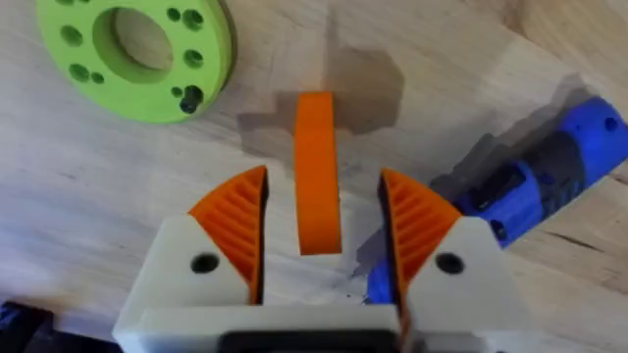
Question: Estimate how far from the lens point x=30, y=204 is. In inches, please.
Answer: 10.6 in

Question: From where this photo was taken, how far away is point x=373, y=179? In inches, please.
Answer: 10.0 in

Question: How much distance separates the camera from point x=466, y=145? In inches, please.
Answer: 9.4 in

